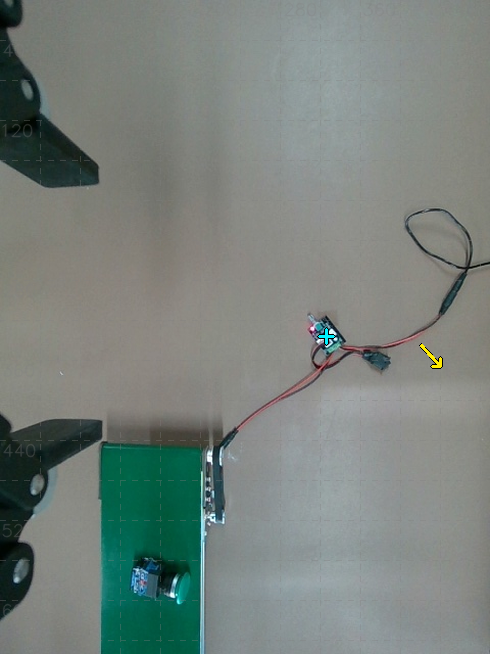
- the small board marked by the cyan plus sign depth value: 23 inches
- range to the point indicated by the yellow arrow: 23 inches
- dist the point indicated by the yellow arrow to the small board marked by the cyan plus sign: 7 inches
